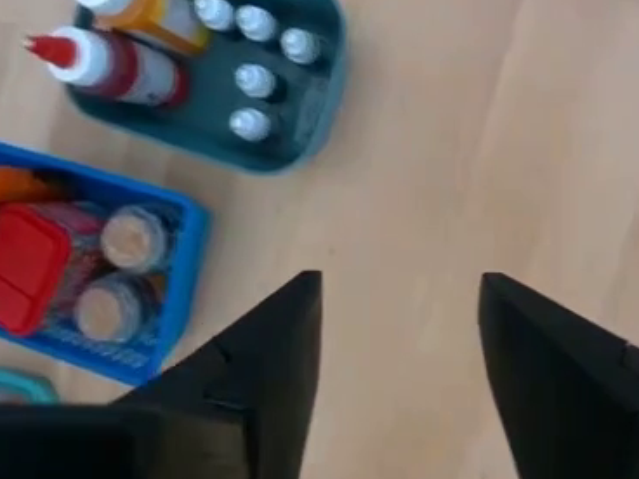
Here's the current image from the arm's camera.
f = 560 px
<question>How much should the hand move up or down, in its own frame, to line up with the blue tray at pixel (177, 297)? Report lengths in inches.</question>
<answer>Move 4.4in down.</answer>
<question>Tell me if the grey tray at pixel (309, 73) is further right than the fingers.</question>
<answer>Nope.</answer>
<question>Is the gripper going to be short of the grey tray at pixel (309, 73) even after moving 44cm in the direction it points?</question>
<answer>Nope.</answer>
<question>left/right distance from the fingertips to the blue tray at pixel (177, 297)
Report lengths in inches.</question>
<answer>From here, 4.3in left.</answer>
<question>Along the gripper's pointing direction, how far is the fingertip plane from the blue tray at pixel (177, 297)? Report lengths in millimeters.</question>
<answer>191mm more.</answer>
